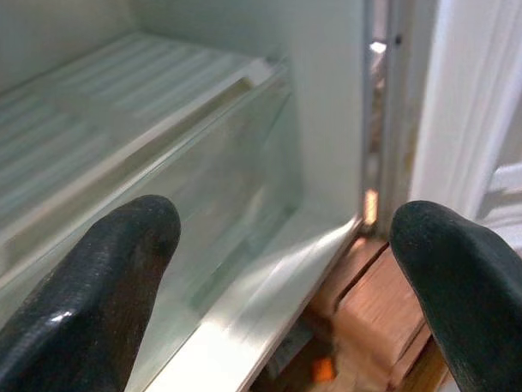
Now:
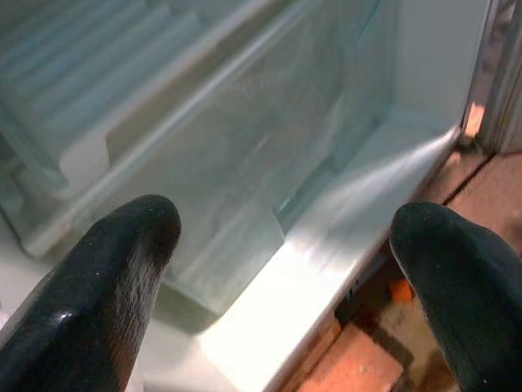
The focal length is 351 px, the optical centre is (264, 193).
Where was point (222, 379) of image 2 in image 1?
out of view
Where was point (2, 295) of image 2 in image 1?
out of view
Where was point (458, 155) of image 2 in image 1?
[362, 241]
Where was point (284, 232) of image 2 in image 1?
[200, 317]
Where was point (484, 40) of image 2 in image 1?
[365, 152]
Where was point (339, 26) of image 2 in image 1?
[245, 137]
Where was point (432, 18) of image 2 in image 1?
[325, 131]
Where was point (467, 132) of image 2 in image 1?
[367, 220]
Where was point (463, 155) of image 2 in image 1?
[366, 241]
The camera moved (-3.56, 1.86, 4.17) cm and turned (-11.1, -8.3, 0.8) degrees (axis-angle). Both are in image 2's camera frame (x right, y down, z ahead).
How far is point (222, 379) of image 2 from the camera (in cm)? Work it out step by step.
In image 1: out of view, so can't triangulate
Estimated depth ≈ 32.0 cm
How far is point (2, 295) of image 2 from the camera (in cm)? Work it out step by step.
In image 1: out of view, so can't triangulate
Estimated depth ≈ 15.0 cm
